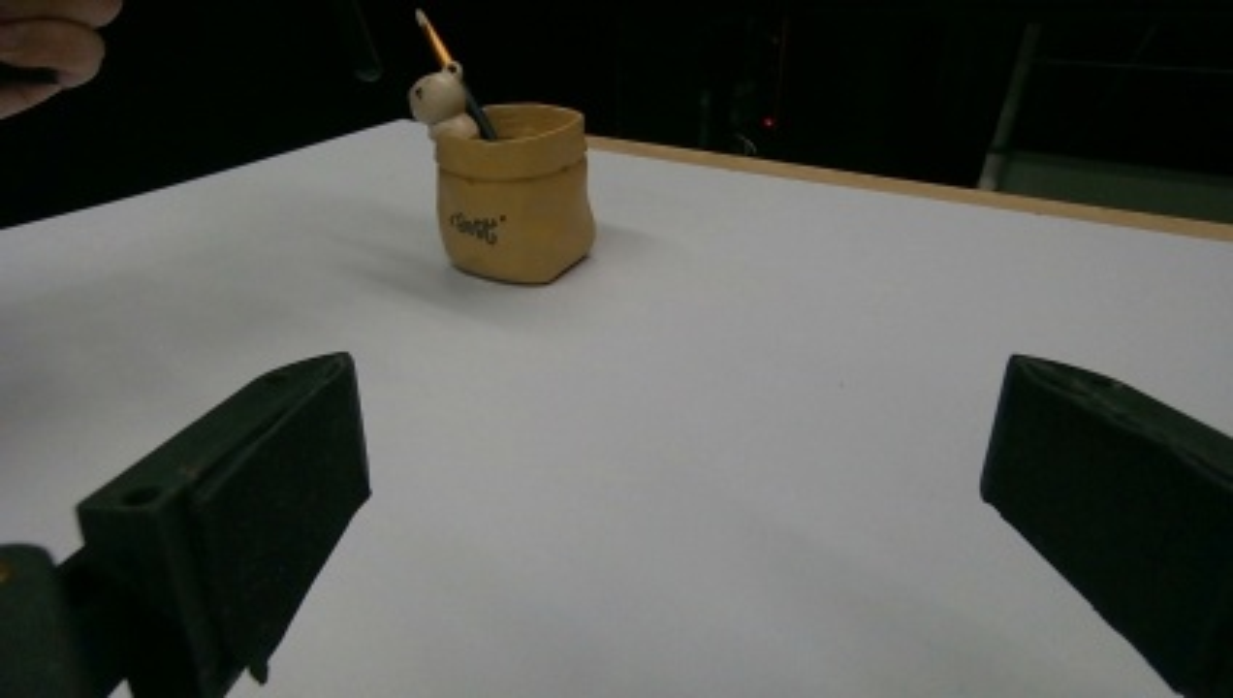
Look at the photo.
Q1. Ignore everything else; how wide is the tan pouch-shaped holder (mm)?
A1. 76 millimeters

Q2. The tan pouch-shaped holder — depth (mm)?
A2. 312 millimeters

